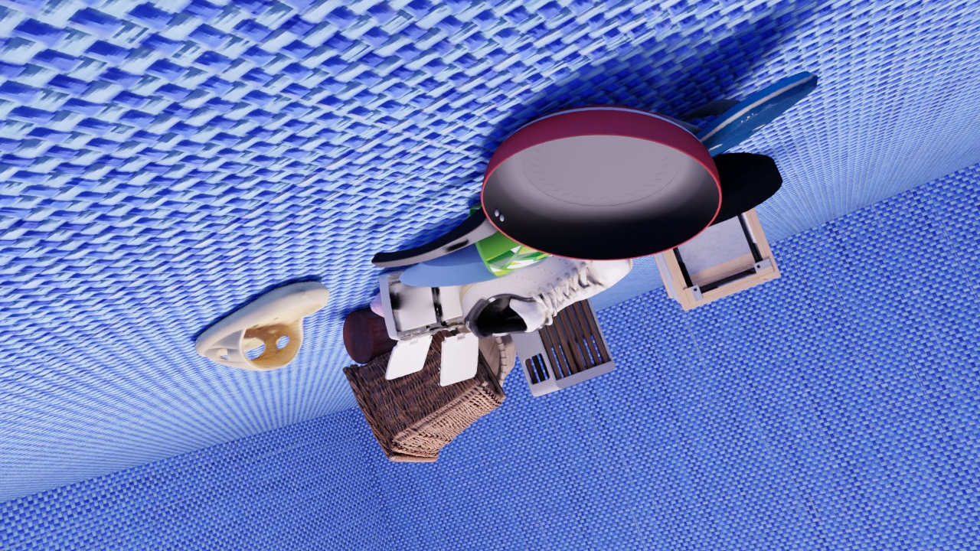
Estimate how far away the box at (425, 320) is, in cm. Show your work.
Edges: (399, 270), (399, 378)
Real size parallel to the image plane: about 15.1 cm
Apparent size = 378 - 270 = 108 px
Focal length: about 700 px
Distance from the camera = focal length * real size / apparent size = 700 * 15.1 / 108 = 97.9 cm
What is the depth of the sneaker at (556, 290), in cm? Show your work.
Edges: (464, 321), (632, 261)
Real size parallel to the image plane: about 23.2 cm
Apparent size = sqrt((632 - 464)^2 + (321 - 261)^2) = 178 px
Distance from the camera = focal length * real size / apparent size = 700 * 23.2 / 178 = 91.2 cm
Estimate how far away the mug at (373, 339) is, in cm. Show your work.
Edges: (354, 310), (377, 357)
Real size parallel to the image plane: about 8.6 cm
Apparent size = sqrt((377 - 354)^2 + (357 - 310)^2) = 52 px
Distance from the camera = focal length * real size / apparent size = 700 * 8.6 / 52 = 115.8 cm
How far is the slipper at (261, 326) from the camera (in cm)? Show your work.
Edges: (200, 355), (323, 284)
Real size parallel to the image plane: about 18.3 cm
Apparent size = sqrt((323 - 200)^2 + (355 - 284)^2) = 142 px
Distance from the camera = focal length * real size / apparent size = 700 * 18.3 / 142 = 90.2 cm
